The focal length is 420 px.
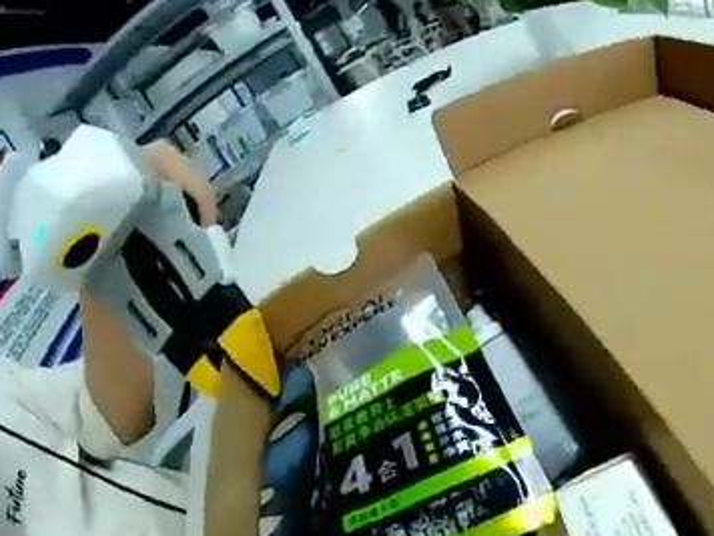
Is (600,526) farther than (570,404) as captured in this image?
No

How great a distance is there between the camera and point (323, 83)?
2113 mm

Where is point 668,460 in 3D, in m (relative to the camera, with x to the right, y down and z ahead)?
(0.075, 0.044, 0.074)

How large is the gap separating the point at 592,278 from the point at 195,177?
211 millimetres

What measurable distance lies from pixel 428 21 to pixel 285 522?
5.568 meters

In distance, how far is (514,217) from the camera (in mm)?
164

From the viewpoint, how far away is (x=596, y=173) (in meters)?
0.161

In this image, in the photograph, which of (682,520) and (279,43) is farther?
(279,43)

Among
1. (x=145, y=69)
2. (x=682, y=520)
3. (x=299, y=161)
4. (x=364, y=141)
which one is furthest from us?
(x=145, y=69)

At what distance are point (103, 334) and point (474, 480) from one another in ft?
1.162

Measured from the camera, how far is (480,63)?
946mm

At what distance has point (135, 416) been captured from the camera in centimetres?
37.6

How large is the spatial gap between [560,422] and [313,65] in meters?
2.247

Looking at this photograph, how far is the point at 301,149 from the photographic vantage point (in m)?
1.124

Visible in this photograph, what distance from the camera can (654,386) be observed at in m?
0.079

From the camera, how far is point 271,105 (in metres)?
2.242

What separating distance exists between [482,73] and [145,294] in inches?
33.53

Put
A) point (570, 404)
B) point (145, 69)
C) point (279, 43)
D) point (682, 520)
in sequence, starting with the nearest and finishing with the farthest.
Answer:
point (682, 520)
point (570, 404)
point (279, 43)
point (145, 69)

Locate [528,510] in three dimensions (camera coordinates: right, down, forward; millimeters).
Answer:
(49, 71, 102)

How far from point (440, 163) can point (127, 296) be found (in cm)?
39.7

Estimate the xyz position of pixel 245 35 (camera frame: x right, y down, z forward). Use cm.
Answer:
(-69.3, -134.4, 210.2)

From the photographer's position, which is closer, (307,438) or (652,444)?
(652,444)

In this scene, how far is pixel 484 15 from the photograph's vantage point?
4.325 m
